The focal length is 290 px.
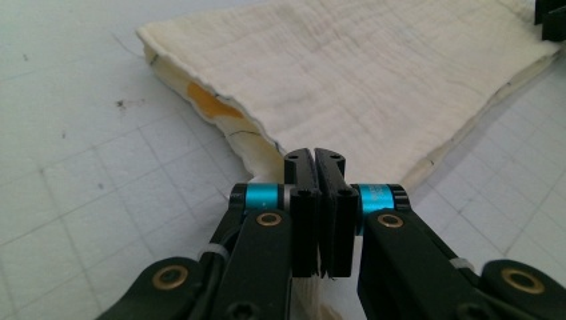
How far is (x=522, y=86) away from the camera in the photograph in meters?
0.20

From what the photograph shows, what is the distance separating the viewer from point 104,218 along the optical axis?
0.11 meters

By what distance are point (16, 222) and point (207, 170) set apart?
0.07 m

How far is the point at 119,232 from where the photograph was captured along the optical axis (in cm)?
10.8

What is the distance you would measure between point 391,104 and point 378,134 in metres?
0.03

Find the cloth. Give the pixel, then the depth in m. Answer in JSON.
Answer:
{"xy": [401, 80], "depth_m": 0.184}

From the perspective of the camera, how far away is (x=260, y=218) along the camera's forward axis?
7.2cm

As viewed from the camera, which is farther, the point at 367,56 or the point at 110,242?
the point at 367,56

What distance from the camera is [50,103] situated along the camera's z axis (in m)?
0.13

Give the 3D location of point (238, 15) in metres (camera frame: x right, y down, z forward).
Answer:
(-0.026, -0.083, 0.166)

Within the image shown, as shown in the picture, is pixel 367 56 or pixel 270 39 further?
pixel 367 56

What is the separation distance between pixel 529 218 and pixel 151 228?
174mm

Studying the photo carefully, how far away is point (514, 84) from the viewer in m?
0.20

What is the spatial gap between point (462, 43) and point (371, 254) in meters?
0.22

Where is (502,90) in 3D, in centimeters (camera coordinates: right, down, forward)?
(14.9, -4.8, 19.5)

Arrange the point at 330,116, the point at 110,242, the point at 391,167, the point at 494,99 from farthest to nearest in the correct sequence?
the point at 494,99, the point at 330,116, the point at 391,167, the point at 110,242

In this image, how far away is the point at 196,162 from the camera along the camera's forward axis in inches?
5.10

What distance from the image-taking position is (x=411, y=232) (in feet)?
0.22
